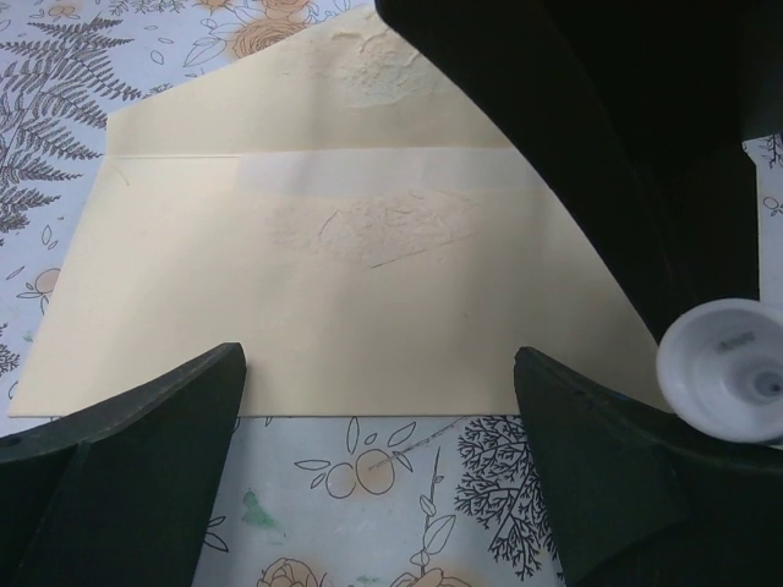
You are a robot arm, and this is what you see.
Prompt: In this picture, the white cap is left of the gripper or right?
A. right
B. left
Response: A. right

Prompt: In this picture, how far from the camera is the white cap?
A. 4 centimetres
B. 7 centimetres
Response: B. 7 centimetres

